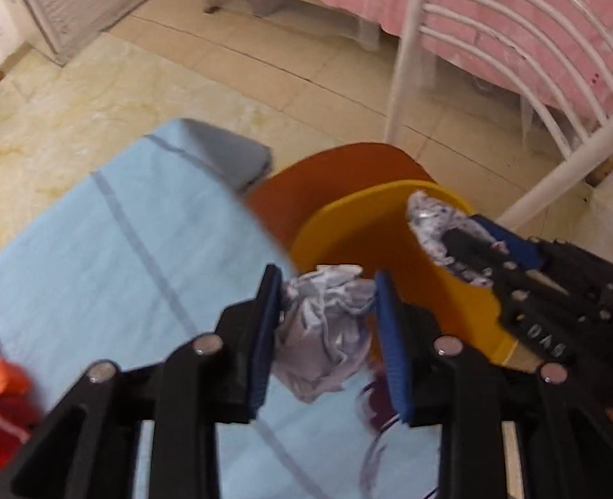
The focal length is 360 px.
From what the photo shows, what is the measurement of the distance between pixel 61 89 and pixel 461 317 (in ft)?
6.272

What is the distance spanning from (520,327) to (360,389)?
0.325 feet

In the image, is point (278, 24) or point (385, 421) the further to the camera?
point (278, 24)

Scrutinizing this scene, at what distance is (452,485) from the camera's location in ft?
0.151

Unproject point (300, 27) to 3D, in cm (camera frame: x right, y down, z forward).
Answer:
(-3.9, -95.6, 134.0)

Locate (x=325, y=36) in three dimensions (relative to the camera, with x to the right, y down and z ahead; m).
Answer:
(0.075, -0.920, 1.355)

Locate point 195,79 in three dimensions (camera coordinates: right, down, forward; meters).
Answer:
(-0.469, -0.681, 1.297)

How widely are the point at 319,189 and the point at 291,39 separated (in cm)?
108.5

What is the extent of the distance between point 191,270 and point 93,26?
203.1 centimetres

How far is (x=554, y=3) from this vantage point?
0.668 meters

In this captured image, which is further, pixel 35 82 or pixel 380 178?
pixel 35 82

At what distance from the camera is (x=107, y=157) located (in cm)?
118.6

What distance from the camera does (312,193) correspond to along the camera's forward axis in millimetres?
620

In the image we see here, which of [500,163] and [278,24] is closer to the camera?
[500,163]

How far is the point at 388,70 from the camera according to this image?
1.267 metres

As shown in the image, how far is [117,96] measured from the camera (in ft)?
4.246

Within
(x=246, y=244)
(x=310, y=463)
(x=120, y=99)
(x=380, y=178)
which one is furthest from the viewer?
(x=120, y=99)

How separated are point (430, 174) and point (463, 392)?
3.706ft

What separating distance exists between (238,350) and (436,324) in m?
0.052

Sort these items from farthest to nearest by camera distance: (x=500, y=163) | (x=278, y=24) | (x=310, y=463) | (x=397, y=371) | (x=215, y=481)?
1. (x=278, y=24)
2. (x=500, y=163)
3. (x=310, y=463)
4. (x=397, y=371)
5. (x=215, y=481)

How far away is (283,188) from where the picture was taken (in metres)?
0.627

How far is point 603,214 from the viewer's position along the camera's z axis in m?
0.989

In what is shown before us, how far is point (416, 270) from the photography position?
0.496m
